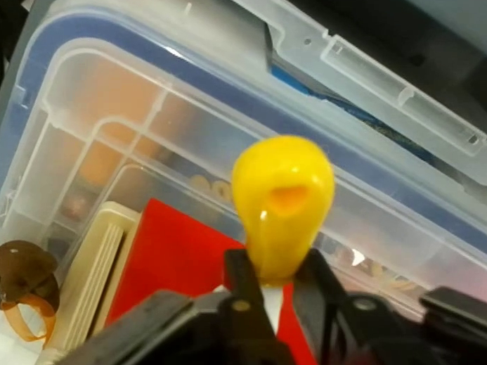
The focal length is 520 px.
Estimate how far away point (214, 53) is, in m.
0.24
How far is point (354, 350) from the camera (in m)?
0.12
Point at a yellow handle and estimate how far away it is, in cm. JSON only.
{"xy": [282, 176], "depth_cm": 14.2}
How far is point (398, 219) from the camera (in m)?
0.27
